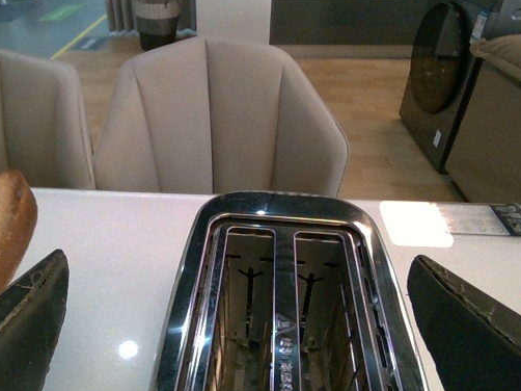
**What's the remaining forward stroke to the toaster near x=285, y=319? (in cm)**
Around 10.5 cm

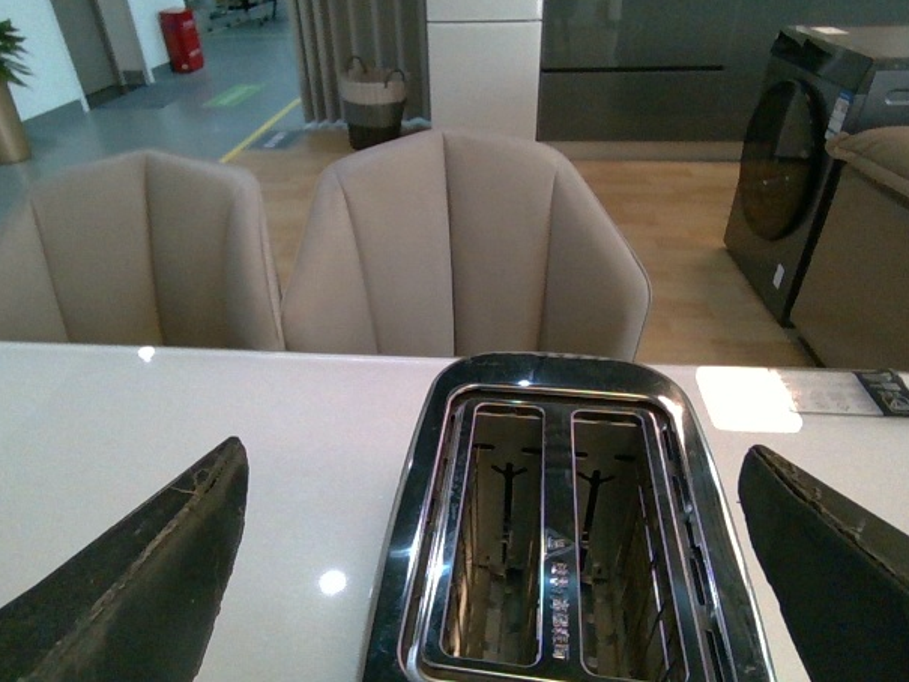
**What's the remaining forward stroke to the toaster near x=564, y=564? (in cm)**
Around 9.3 cm

